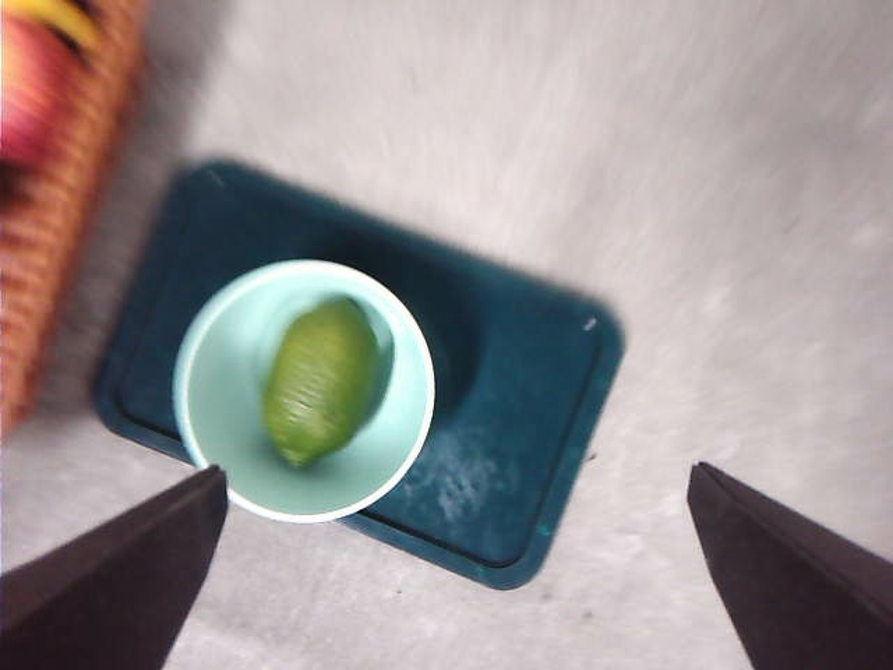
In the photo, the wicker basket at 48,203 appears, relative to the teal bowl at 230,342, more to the left.
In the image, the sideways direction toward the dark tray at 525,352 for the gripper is right.
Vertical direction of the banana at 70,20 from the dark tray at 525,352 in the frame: up
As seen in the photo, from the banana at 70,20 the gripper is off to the right.
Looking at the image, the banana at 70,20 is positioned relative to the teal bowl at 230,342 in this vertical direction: up.
